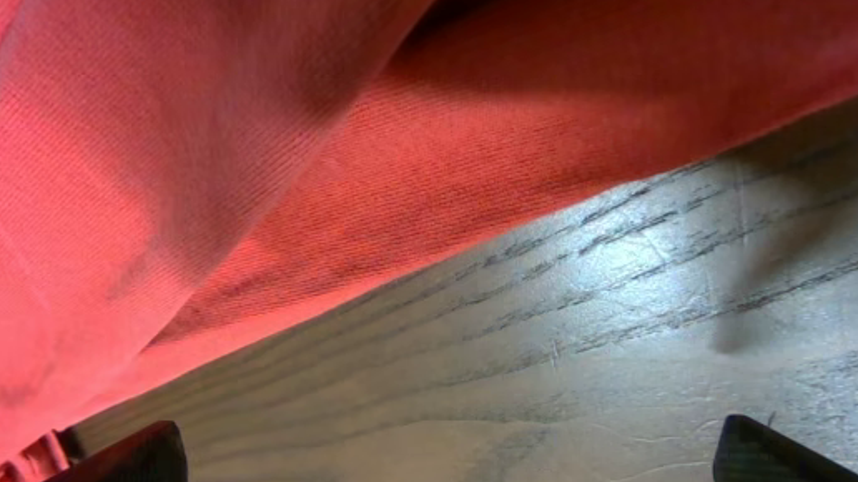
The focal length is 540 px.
hand lined up w/ the cloth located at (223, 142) to within 40 mm? (Y/N)
Answer: N
Along the line the hand is pointing, how far ahead of the fingertips does the cloth lie? Give it in mm.
Answer: 25
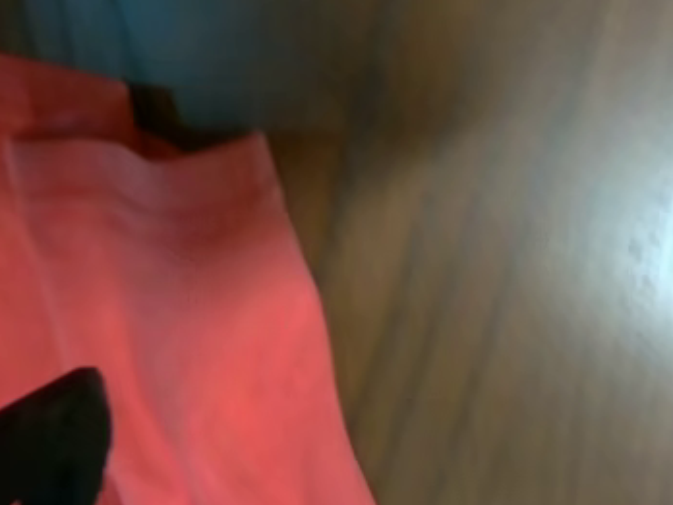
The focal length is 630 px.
Along the line the hand is pointing, how far ahead of the fingertips does the cloth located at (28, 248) lie? Give it in mm.
Answer: 86
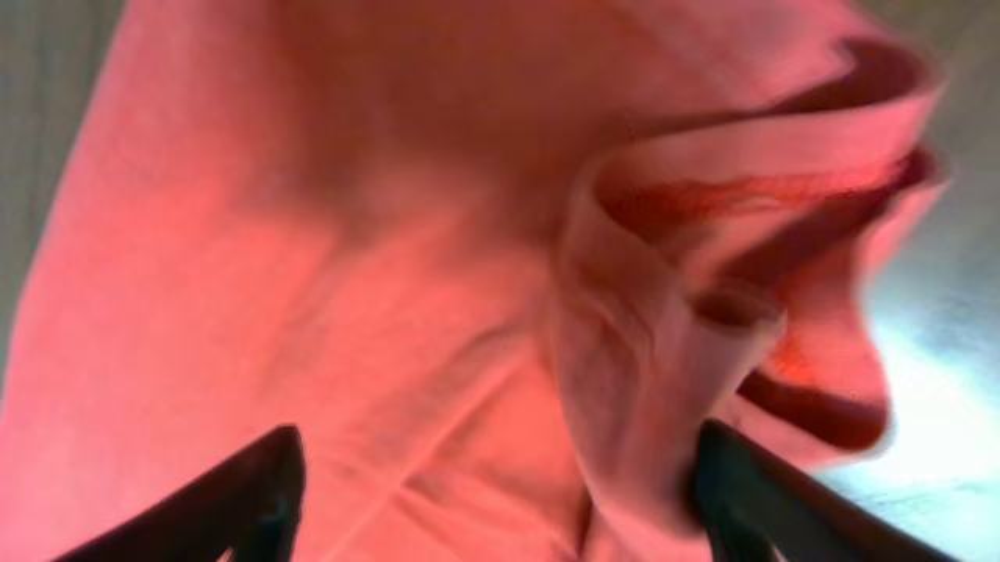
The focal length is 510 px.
Along the line the hand is pointing, how far ahead of the fingertips does the cloth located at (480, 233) lie? Give it in mm.
Answer: 53
